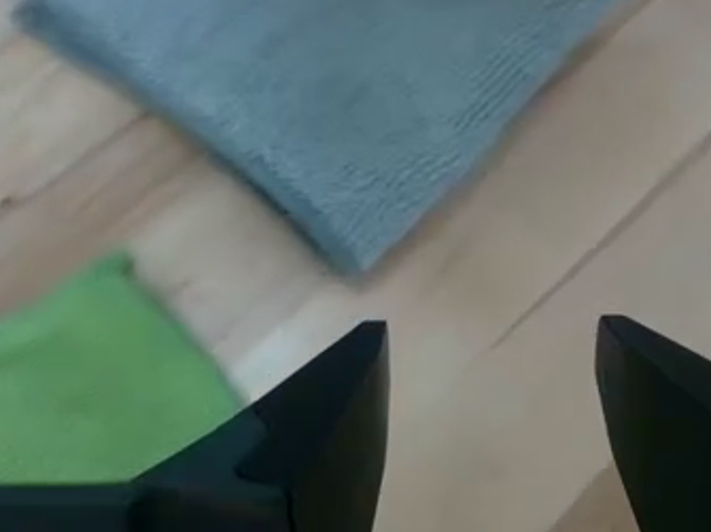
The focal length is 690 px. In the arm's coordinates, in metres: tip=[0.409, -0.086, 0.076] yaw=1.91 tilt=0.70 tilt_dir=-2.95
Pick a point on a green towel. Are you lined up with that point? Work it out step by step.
Green towel: pixel (83, 391)
Where the gripper would land if it went straight down: (429, 400)
Offset right in the picture ≈ -0.090 m
Offset up in the picture ≈ 0.001 m
Picture right, in the arm's axes = (cos(yaw), sin(yaw)) = (cos(1.91), sin(1.91)) = (-0.333, 0.943)
Picture up, in the arm's axes = (-sin(yaw), cos(yaw)) = (-0.943, -0.333)
Move = offset right × picture right + offset up × picture up = -0.090 × (-0.333, 0.943) + 0.001 × (-0.943, -0.333) = (0.029, -0.085) m
Goal = tip + move = (0.409, -0.086) + (0.029, -0.085) = (0.438, -0.171) m
Distance to move = √(0.029² + (-0.085)²) = 0.090 m
Lined up (within 0.02 m)? 0.090 ≥ 0.02, so no
